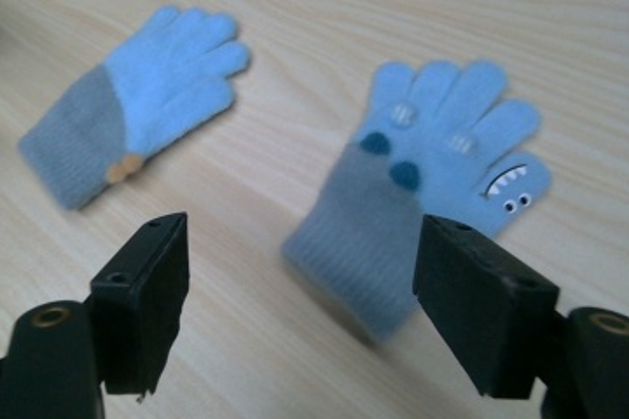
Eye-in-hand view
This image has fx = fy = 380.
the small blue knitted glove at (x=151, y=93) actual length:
13.3 centimeters
